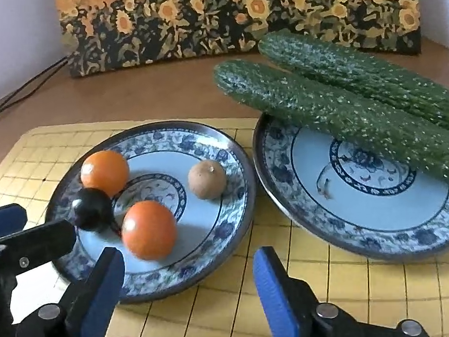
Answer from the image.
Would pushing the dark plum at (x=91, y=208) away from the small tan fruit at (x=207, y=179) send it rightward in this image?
no
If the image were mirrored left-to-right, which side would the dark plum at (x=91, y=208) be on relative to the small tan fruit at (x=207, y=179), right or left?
right
